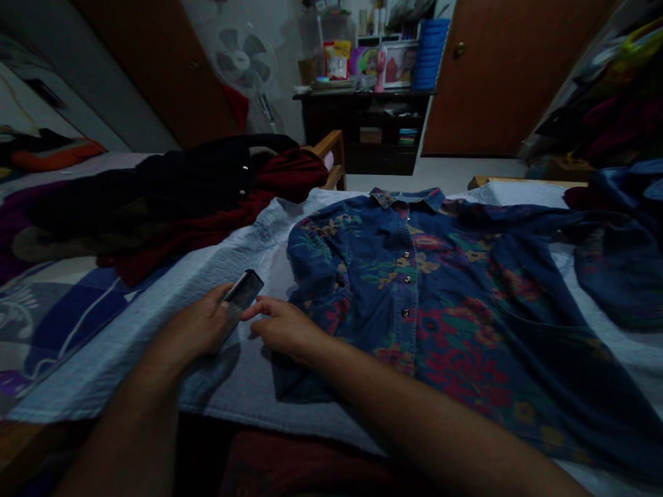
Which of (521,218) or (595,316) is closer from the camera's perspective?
(595,316)

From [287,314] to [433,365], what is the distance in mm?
226

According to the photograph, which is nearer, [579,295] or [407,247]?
[579,295]

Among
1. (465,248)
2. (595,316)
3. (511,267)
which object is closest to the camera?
(595,316)

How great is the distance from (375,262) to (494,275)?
0.23 metres

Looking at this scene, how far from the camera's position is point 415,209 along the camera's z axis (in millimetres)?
596

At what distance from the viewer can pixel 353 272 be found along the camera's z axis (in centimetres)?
44.2

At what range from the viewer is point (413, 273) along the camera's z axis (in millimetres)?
416

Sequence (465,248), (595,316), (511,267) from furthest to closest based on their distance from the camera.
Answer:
(465,248) → (511,267) → (595,316)

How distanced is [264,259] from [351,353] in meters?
0.32

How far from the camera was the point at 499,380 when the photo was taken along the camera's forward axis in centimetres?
27.5

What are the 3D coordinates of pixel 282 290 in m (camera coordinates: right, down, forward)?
(-0.095, 0.109, 0.441)

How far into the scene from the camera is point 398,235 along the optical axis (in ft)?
1.53

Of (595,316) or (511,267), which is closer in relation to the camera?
(595,316)

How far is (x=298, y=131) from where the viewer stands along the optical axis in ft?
7.77

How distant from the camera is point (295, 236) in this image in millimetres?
454

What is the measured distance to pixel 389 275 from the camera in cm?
42.1

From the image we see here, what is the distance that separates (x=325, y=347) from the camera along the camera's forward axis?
0.793ft

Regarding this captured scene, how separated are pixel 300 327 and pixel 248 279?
0.17 m

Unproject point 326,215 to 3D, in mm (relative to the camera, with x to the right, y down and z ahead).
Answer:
(-13, -120, 588)

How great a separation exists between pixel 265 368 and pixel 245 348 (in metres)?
0.06

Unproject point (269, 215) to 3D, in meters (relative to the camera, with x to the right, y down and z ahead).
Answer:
(-0.132, -0.094, 0.478)

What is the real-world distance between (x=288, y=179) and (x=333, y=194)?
22.6 centimetres
